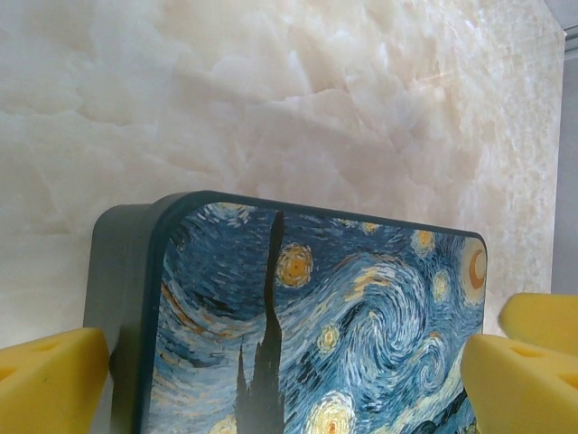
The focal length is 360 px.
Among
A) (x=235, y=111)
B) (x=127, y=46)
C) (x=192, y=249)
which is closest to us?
(x=192, y=249)

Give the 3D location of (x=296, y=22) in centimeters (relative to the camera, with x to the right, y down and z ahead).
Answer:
(0.8, -11.0, 19.7)

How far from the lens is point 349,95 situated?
226 mm

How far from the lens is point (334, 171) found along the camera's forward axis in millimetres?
218

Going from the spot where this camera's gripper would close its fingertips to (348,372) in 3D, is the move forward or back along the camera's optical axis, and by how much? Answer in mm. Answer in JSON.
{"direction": "forward", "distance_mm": 21}

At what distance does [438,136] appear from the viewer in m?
0.30

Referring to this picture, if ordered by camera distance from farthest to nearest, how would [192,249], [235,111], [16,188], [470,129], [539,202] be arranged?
[539,202]
[470,129]
[235,111]
[16,188]
[192,249]

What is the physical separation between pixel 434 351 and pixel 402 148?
0.16m

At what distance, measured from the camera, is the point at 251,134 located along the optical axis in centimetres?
17.9

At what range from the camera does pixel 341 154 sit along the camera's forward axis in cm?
22.2

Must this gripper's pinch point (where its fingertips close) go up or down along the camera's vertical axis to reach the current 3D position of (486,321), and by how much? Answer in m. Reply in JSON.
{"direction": "down", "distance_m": 0.071}

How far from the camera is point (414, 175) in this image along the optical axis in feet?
0.91

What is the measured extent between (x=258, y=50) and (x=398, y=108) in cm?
12.6

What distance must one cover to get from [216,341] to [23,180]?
0.302 ft

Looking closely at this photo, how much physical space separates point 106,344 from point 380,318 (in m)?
0.09

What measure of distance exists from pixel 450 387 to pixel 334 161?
13.4 cm

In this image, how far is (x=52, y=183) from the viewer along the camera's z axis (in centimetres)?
12.6

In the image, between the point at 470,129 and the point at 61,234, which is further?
the point at 470,129

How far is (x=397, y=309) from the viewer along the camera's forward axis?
5.19 inches

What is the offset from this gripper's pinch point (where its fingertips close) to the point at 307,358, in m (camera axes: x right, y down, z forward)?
(0.006, 0.006, 0.010)

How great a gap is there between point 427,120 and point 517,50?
0.23 meters

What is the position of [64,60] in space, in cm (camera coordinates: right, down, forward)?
(-7.9, -5.8, 12.8)

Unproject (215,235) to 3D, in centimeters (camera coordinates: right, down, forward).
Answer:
(-1.6, 0.4, 8.3)

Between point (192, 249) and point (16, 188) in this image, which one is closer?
point (192, 249)

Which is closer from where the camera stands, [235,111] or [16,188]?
[16,188]

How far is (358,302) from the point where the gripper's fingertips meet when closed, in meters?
0.04

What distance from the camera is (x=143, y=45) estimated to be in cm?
14.5
